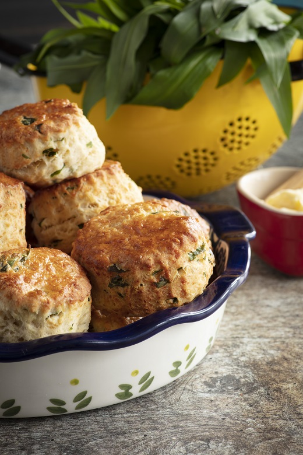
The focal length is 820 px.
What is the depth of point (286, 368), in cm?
49.8
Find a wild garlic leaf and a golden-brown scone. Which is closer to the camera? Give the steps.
Wild garlic leaf: pixel (125, 57), depth ≈ 58.9 cm
Golden-brown scone: pixel (143, 258), depth ≈ 44.7 cm
Comparison: 44.7 < 58.9
Closer to the camera: golden-brown scone
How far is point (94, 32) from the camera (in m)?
0.617
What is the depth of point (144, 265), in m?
0.445
